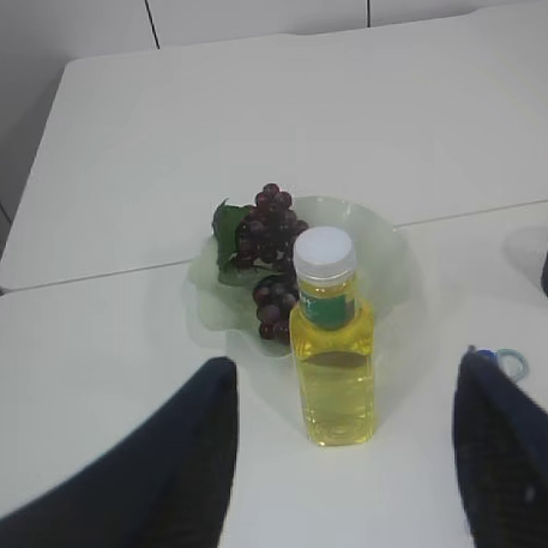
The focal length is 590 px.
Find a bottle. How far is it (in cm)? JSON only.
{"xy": [330, 320], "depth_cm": 39.7}
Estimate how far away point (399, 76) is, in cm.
96.1
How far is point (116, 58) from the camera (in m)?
1.063
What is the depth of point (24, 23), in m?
1.017
